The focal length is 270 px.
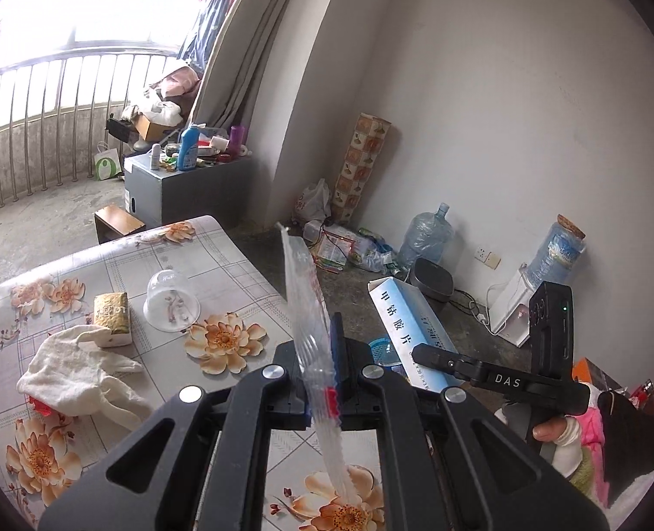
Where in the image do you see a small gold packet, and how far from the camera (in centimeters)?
(111,319), 24.4 centimeters

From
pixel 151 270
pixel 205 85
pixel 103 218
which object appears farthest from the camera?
pixel 205 85

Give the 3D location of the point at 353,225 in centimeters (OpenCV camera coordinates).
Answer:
(19.0, -28.9, 189.2)

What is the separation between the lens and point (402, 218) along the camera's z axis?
1.703m

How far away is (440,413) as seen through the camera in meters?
0.065

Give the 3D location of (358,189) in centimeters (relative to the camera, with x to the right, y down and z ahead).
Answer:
(20.1, -48.6, 165.6)

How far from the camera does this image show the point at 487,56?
39.24 inches

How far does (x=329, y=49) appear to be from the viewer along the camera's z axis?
1054 millimetres

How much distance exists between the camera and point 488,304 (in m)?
1.570

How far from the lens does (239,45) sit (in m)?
0.973

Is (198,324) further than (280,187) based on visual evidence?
No

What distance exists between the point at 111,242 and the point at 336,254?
1.168 m

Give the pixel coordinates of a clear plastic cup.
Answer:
[171,301]

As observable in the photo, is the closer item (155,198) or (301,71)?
(155,198)

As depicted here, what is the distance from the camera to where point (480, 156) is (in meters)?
1.297

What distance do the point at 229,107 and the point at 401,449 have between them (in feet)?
5.251

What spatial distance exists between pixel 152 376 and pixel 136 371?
0.021 metres

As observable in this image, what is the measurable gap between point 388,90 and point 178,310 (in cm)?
171.4

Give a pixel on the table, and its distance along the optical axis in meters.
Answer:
(235, 258), 0.473 meters

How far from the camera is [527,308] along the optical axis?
1205 millimetres

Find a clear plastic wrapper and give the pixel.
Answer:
(307, 309)

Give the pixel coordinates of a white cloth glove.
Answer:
(76, 375)
